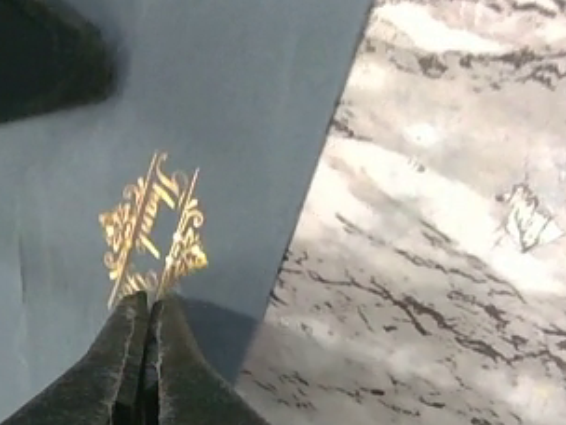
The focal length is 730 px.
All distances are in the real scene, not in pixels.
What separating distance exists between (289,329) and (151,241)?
3.4 cm

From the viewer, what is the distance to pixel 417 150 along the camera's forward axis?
13.9cm

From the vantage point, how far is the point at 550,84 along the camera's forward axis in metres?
0.132

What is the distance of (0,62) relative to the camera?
5.01 inches

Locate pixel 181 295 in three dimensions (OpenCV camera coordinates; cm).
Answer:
(-2.2, 1.7, 15.2)

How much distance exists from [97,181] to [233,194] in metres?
0.031

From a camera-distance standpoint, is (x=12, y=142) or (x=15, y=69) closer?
(x=15, y=69)

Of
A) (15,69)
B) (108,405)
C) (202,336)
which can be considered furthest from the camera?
(202,336)

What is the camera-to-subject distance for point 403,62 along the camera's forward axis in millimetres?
138

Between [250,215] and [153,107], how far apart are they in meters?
0.030

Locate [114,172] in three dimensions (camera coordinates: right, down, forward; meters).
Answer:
(-0.036, -0.009, 0.153)

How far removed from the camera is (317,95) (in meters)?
0.142

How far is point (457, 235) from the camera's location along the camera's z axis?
13.9 cm

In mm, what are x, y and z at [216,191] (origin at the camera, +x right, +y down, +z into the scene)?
(-14, -4, 148)

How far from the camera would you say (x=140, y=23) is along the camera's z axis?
0.484ft

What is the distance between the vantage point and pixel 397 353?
0.475 ft

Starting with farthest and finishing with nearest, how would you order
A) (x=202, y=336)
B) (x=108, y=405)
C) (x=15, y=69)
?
(x=202, y=336)
(x=15, y=69)
(x=108, y=405)

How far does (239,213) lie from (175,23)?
0.132 feet

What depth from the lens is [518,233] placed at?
13.7 cm

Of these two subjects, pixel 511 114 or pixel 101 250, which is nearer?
pixel 511 114

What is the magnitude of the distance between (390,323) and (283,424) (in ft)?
0.102

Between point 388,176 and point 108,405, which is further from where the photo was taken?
point 388,176

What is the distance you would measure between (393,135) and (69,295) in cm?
7.8
